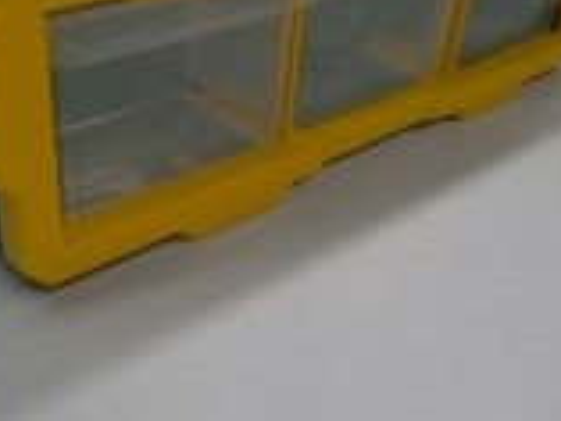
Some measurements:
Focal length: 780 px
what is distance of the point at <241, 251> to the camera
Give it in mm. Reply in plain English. It's roughly 321 millimeters from the lens.
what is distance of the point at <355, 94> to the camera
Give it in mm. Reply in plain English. It's roughly 384 millimeters from the lens.
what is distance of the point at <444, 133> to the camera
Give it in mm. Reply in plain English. It's roughly 428 millimeters from the lens.
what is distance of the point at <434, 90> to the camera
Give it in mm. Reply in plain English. It's roughly 415 millimeters from the lens.
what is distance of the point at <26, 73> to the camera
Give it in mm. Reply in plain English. It's roughly 231 millimeters from the lens.
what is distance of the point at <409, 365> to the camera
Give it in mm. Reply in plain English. It's roughly 276 millimeters from the lens.
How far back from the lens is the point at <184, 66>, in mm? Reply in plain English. 290 millimeters or so.
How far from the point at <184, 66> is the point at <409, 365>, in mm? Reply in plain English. Around 136 millimeters, point to point.
